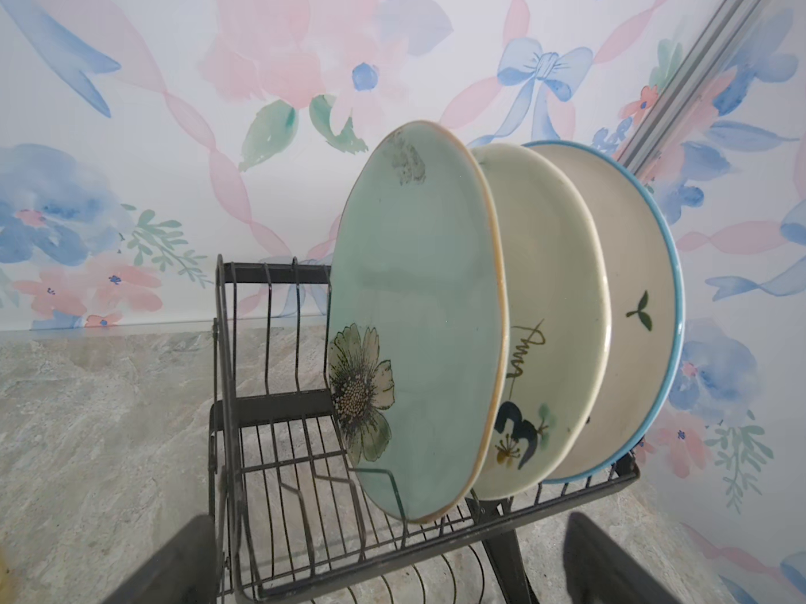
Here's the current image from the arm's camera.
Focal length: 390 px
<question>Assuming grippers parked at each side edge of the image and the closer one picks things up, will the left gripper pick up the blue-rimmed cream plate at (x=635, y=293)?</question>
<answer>No</answer>
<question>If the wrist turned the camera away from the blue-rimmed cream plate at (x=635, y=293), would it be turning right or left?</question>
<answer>Left</answer>
